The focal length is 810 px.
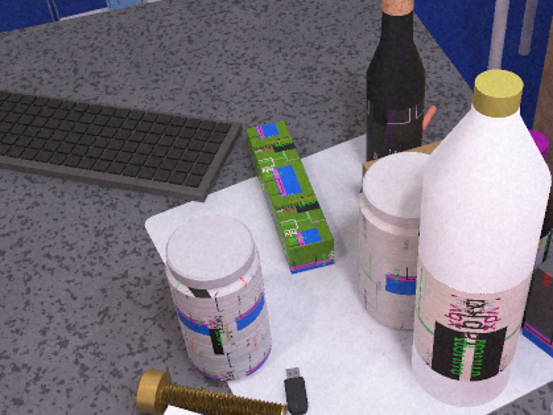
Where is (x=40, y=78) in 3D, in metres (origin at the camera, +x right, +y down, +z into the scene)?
(-0.320, -0.174, 1.111)

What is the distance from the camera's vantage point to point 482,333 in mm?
625

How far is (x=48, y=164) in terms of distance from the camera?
956mm

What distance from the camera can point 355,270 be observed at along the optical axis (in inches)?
32.31

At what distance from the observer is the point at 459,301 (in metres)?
0.604

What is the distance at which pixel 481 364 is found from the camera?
65.4cm

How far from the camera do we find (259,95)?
1.044m

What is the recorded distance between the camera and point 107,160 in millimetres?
951

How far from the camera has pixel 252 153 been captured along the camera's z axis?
92.5 cm

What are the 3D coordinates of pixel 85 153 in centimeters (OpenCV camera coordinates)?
(-22.5, -6.3, 96.2)

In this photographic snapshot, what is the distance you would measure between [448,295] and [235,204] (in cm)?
35.1

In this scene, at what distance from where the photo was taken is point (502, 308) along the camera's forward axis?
1.992 ft

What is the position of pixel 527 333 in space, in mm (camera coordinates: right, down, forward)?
(230, 116, 740)
